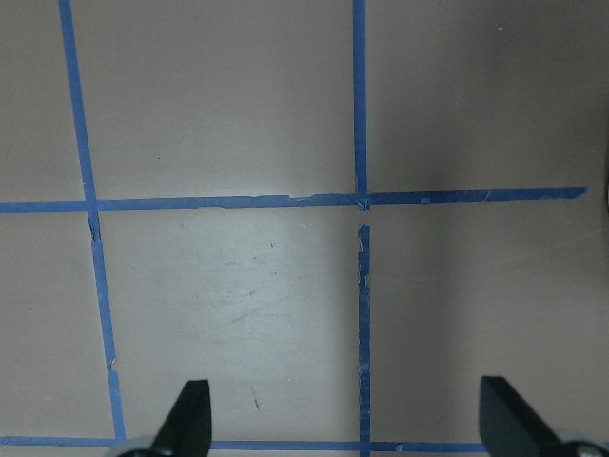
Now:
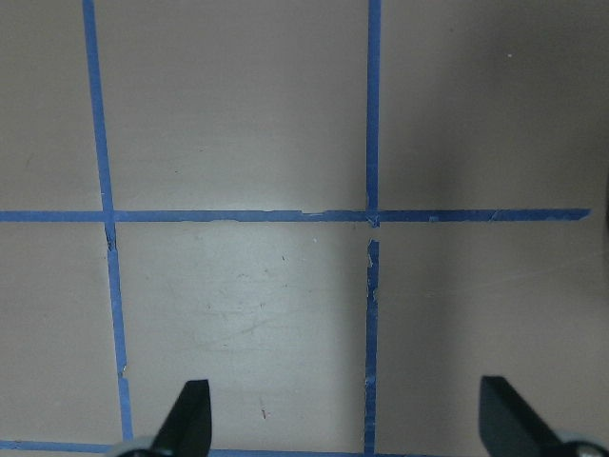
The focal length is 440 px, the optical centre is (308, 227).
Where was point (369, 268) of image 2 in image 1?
[360, 253]
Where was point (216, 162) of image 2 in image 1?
[199, 147]
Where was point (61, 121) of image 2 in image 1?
[39, 108]
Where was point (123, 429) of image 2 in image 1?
[114, 423]
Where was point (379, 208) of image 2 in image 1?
[369, 191]
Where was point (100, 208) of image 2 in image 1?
[82, 198]
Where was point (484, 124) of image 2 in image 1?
[476, 100]
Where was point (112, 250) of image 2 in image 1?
[97, 241]
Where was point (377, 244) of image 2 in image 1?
[368, 228]
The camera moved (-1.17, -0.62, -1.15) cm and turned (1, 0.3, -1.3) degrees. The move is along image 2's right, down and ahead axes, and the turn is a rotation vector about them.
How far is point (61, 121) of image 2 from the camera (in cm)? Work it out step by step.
Match in image 1: (39, 108)
Lens distortion: small
Without the rotation = (39, 108) rotated by (-1, -0.3, 1.3) degrees = (40, 110)
Parallax in x = 40 - 61 = -21 px
Pixels from centre = 40 - 308 = -268 px
Depth = (focal length * move right - pixels from centre * move ahead) / parallax = (440 * (-1.17) - (-268) * (-1.15)) / (-21) = (-514.8 - 308.2) / (-21) = -823 / (-21) = 39.2 cm
